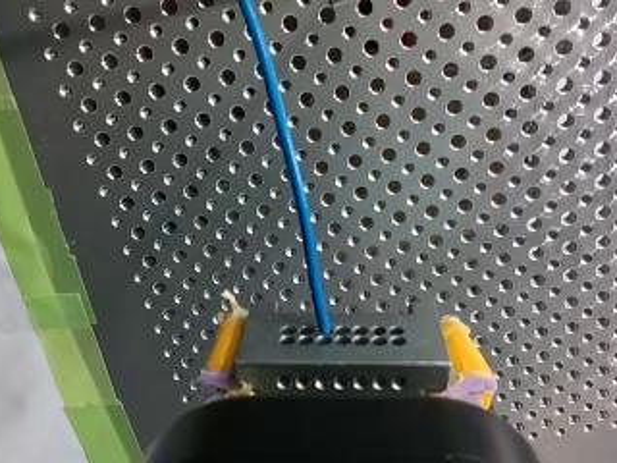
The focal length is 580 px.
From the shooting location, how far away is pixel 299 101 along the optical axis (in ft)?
1.077

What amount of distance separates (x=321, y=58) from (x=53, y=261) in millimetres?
212

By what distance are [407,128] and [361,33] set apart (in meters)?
0.057

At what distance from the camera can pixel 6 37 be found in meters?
0.323

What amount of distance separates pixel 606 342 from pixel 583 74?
0.595 feet

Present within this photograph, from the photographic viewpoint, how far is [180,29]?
31.6 centimetres

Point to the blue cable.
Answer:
[295, 172]

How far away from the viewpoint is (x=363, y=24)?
0.309m

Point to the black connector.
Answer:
[344, 361]

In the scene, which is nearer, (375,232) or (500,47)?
(500,47)

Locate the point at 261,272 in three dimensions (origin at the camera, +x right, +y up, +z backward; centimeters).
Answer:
(-3.0, -2.7, -37.3)

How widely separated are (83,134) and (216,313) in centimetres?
13.7

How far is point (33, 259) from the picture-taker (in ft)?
1.241

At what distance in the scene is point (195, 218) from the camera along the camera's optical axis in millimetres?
362

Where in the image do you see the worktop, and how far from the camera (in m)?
[521,193], 0.342 m

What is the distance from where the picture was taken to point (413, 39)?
31.3 cm

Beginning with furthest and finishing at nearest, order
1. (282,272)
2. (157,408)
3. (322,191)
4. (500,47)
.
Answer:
1. (157,408)
2. (282,272)
3. (322,191)
4. (500,47)

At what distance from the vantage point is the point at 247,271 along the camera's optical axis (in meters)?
0.377

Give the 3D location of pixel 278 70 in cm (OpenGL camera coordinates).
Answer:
(-1.6, 8.8, -32.1)

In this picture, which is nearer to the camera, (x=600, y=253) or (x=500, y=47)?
(x=500, y=47)
